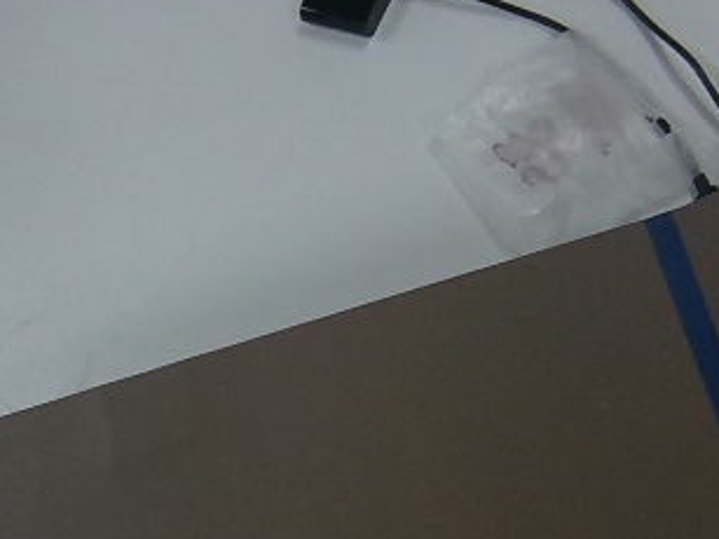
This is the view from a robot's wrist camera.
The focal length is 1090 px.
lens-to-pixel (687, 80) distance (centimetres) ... 53.9
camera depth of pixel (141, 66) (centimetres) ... 64.2
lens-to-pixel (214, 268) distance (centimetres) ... 57.5
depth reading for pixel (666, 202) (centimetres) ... 51.7
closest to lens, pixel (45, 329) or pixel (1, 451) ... pixel (1, 451)
